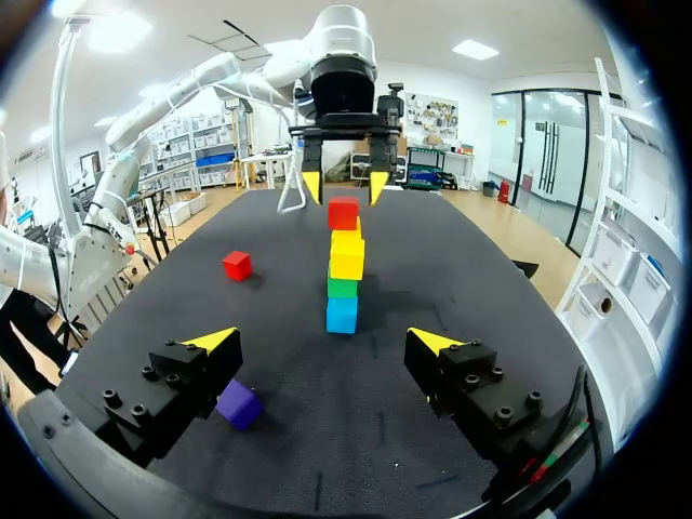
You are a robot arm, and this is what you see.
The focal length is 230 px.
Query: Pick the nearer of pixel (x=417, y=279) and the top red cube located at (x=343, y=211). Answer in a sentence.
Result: Comparing pixel (x=417, y=279) with the top red cube located at (x=343, y=211), the nearer to the camera is the top red cube located at (x=343, y=211).
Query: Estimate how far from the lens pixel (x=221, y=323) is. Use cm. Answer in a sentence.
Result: The range from the camera to pixel (x=221, y=323) is 23.8 cm.
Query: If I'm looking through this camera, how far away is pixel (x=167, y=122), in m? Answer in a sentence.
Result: The distance from the camera to pixel (x=167, y=122) is 3.532 m.
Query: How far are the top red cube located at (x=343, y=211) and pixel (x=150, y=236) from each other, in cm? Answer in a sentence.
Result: Taking depth into account, the top red cube located at (x=343, y=211) and pixel (x=150, y=236) are 167.5 cm apart.
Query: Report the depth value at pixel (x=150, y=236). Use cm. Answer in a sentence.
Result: The range from the camera to pixel (x=150, y=236) is 127.4 cm.
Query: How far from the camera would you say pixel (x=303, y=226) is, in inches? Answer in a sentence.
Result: From the lens, pixel (x=303, y=226) is about 18.8 in away.
